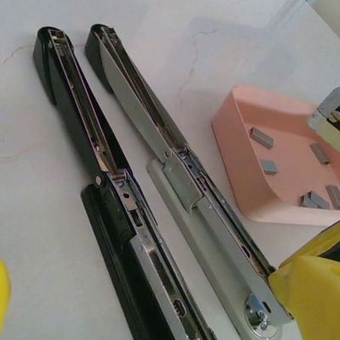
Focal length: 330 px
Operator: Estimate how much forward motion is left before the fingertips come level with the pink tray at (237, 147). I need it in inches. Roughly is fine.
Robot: It's 8 inches.
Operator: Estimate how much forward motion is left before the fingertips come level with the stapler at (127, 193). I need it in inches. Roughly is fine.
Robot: It's 4 inches.
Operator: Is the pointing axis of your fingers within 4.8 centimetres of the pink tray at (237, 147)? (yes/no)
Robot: no
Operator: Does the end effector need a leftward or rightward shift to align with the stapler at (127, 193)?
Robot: The stapler at (127, 193)? left.
